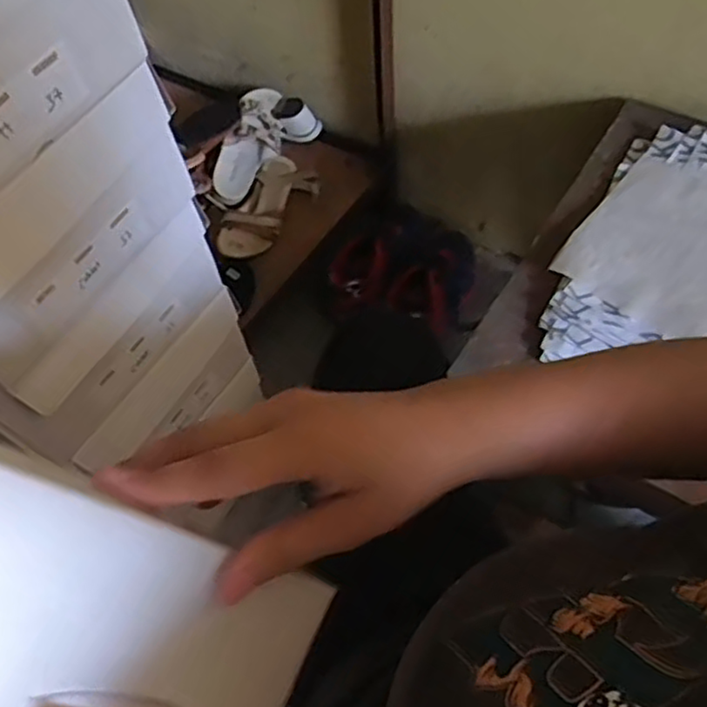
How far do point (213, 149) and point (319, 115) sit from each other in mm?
204

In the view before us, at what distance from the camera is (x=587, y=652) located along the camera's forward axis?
24.9cm

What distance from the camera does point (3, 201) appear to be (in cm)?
31.5

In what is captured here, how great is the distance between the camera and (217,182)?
1.16 m

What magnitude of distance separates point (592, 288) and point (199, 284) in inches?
16.40

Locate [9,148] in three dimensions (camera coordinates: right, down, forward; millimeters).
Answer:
(-153, -91, 308)

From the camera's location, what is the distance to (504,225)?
1.26 meters

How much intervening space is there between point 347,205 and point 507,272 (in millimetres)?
314

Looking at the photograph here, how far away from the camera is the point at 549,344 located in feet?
2.22

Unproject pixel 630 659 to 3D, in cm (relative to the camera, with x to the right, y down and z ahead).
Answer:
(9.6, 10.6, 24.0)

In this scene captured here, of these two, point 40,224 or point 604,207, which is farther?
point 604,207

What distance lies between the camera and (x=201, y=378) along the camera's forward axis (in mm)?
543

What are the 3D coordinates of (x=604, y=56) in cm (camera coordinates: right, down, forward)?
(39.9, -47.2, 110.1)

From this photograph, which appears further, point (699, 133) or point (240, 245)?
point (240, 245)

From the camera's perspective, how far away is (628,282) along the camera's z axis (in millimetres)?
718

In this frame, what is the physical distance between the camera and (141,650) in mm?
245

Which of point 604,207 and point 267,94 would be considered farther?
point 267,94

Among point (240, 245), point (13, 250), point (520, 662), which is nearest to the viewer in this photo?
point (520, 662)

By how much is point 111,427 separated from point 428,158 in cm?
88.2

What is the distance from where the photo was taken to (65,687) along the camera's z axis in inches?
8.89

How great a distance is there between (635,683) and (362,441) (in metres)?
0.13

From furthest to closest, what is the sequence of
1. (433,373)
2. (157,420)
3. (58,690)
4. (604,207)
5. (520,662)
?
(604,207)
(433,373)
(157,420)
(520,662)
(58,690)

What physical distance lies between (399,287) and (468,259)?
6.19 inches
